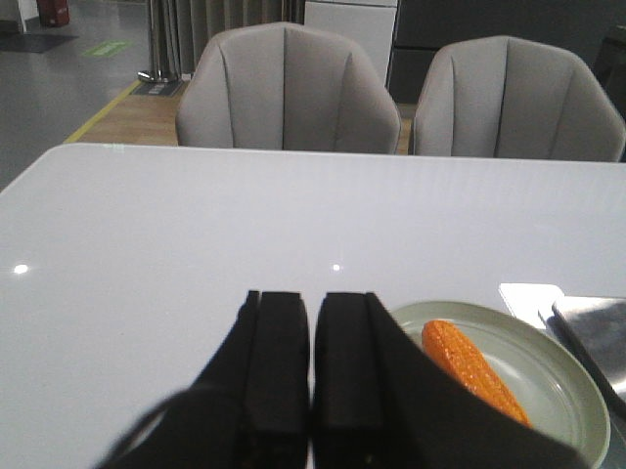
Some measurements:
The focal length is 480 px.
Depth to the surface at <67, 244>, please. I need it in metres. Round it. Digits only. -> 0.59
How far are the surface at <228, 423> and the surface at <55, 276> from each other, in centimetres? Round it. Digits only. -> 54
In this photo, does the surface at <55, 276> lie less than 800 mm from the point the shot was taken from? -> Yep.
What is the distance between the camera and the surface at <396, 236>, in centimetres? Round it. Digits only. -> 64
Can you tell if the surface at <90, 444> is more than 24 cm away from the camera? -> Yep.
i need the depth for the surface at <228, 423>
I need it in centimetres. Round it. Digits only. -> 7
